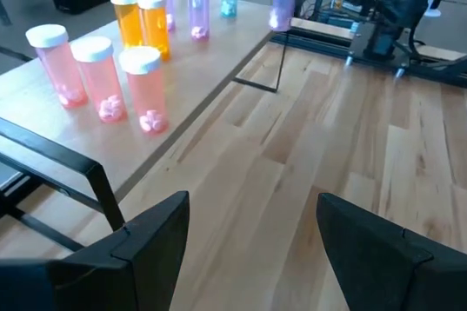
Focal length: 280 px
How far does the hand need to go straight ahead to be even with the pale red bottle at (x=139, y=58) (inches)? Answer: 3.9 in
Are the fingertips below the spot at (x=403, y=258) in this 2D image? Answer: no
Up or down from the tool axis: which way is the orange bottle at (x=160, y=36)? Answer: up
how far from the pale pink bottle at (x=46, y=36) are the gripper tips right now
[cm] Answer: 20.2 cm
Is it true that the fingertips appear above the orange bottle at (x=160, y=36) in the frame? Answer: no
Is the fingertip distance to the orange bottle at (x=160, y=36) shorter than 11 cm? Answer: no
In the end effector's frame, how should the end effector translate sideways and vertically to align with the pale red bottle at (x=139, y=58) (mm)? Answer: 72 mm left; 53 mm up
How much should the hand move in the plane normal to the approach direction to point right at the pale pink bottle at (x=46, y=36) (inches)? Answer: 5.7 in left; 2.7 in up
